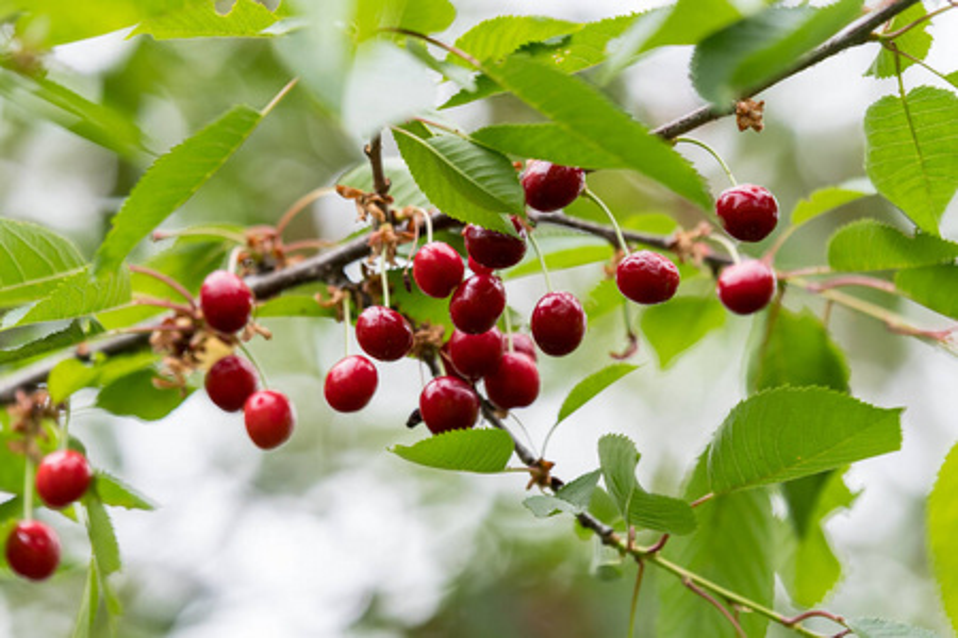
| range the green leaf at 588,128 to the ripe dark red cherry at 648,277 | 0.125 meters. |
| pixel 145,211–pixel 769,439 distance | 0.216 meters. |
| the ripe dark red cherry at 648,277 z-depth | 0.518 meters. |
